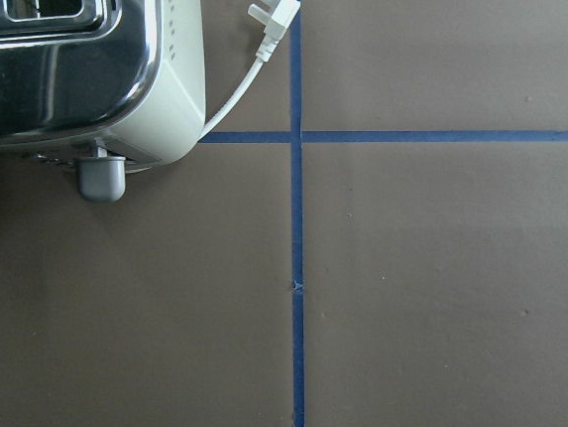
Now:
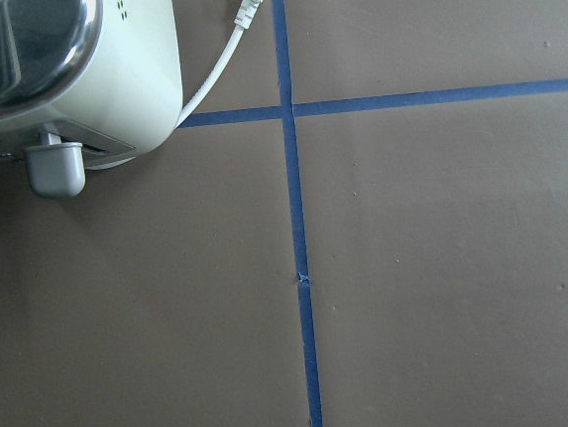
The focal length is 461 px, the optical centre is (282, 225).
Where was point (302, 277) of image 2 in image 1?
[297, 285]
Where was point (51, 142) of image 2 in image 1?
[99, 155]
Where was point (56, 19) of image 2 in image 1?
[124, 61]
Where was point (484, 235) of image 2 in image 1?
[460, 262]
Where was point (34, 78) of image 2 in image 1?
[100, 108]
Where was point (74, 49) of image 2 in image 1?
[136, 86]
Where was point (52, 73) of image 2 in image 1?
[115, 105]
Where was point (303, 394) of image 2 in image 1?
[288, 391]
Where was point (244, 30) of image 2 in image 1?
[263, 62]
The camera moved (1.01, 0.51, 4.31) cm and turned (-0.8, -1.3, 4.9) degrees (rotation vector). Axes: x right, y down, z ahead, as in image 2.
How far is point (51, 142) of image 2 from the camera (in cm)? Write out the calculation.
In image 1: (99, 155)
Lens distortion: small
Without the rotation = (99, 155) rotated by (0.8, 1.3, -4.9) degrees = (105, 164)
Parallax in x = 105 - 51 = 54 px
Pixels from centre = 105 - 282 = -177 px
Depth = (focal length * move right - pixels from centre * move ahead) / parallax = (461 * 1.01 - (-177) * 4.31) / 54 = (465.61 - (-762.87)) / 54 = 1228.48 / 54 = 22.7 cm
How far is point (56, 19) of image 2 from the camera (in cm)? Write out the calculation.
In image 1: (124, 61)
Lens distortion: small
Without the rotation = (124, 61) rotated by (0.8, 1.3, -4.9) degrees = (121, 69)
Parallax in x = 121 - 56 = 65 px
Pixels from centre = 121 - 282 = -161 px
Depth = (focal length * move right - pixels from centre * move ahead) / parallax = (461 * 1.01 - (-161) * 4.31) / 65 = (465.61 - (-693.91)) / 65 = 1159.52 / 65 = 17.8 cm
